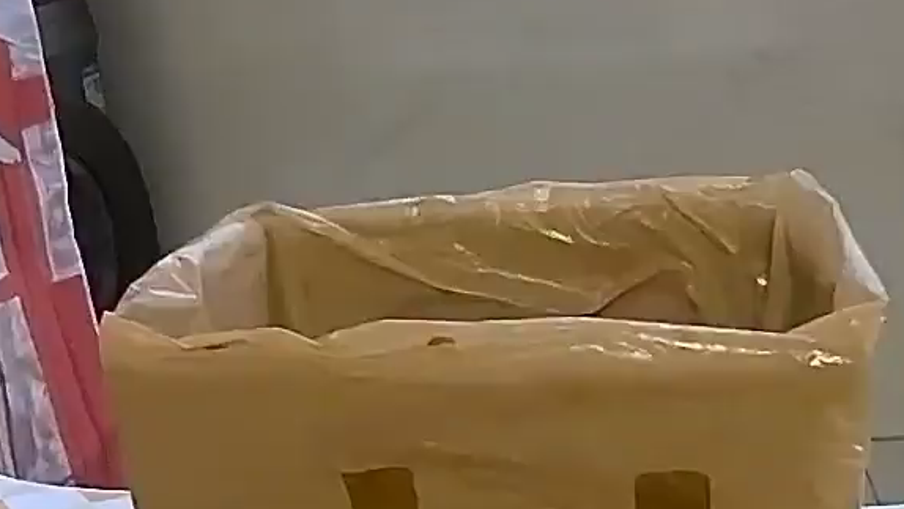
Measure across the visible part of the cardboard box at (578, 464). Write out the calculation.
Physical size ≈ 29.5 cm
Edge pixels: (117, 415), (864, 495)
Size in the image = √((864 − 117)² + (495 − 415)²) = 751 px
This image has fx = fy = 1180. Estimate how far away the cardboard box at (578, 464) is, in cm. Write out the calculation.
Distance = focal length × physical size ÷ size in the image = 1180 × 29.5 ÷ 751 = 46.4 cm
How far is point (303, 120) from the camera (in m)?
1.662
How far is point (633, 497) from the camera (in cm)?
43.1
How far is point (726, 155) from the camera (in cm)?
162.5
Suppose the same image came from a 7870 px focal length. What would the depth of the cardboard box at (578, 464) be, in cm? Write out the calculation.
Distance = focal length × physical size ÷ size in the image = 7870 × 29.5 ÷ 751 = 309.1 cm
